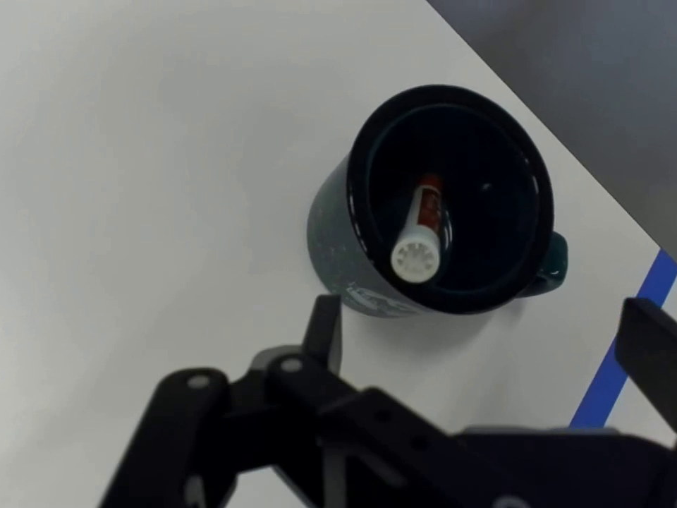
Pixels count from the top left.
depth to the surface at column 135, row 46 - 29 centimeters
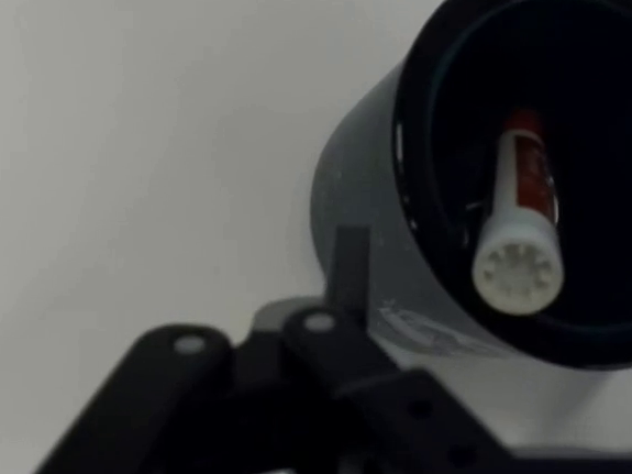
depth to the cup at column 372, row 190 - 19 centimeters
